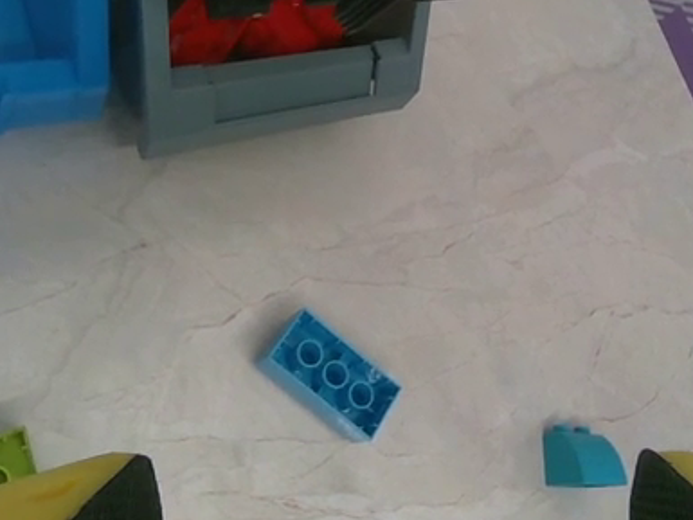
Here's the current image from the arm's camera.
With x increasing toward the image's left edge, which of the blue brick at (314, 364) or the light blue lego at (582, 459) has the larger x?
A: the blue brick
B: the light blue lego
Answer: A: the blue brick
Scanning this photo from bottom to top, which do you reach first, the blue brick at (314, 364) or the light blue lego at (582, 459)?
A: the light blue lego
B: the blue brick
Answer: A: the light blue lego
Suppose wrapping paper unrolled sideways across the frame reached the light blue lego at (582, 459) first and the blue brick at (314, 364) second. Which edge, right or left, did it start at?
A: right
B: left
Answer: A: right
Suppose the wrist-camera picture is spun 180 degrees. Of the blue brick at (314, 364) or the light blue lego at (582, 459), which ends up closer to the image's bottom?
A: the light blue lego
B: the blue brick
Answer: B: the blue brick
